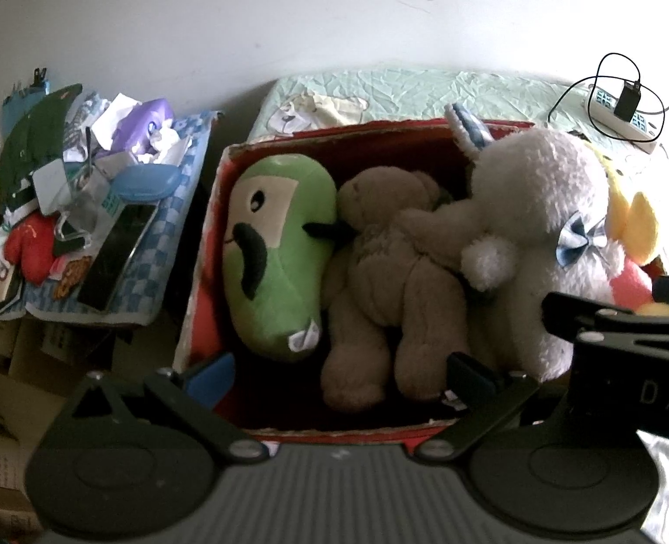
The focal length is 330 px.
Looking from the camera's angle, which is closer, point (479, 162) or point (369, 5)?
point (479, 162)

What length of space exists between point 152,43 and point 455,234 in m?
0.667

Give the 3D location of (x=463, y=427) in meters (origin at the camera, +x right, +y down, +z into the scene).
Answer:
(0.031, 0.037, 0.068)

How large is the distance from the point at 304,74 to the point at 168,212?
355 millimetres

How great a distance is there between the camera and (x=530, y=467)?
1.91 inches

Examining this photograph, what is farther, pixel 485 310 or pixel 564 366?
pixel 485 310

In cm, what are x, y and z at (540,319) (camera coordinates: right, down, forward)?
(9.2, 2.1, 12.4)

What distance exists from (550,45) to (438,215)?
0.568 meters

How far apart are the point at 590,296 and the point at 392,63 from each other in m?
0.550

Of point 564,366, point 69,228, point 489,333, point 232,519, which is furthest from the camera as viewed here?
point 69,228

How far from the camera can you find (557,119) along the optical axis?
0.400 m

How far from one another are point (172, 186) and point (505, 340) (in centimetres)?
43.9

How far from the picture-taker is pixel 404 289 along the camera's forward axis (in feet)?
0.541

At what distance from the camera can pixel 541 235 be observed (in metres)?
0.123

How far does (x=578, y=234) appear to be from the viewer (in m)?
0.116

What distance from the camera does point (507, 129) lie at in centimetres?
20.0

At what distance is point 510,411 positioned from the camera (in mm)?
71

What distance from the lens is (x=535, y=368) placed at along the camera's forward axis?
0.124m

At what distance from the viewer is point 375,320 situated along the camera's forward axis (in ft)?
0.577

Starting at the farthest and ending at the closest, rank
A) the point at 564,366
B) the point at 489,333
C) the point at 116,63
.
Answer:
the point at 116,63 > the point at 489,333 > the point at 564,366

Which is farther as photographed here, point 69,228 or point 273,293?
point 69,228

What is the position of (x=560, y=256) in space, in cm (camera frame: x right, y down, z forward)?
(10.0, -0.7, 12.0)

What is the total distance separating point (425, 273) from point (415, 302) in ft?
0.053
